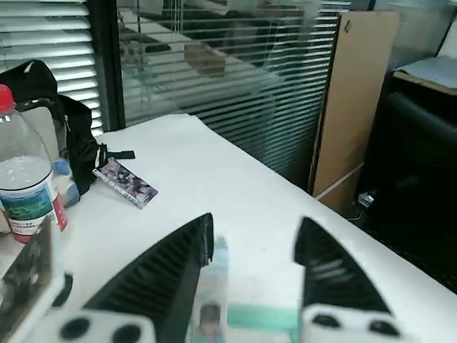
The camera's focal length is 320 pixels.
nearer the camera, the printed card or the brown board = printed card
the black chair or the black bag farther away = black chair
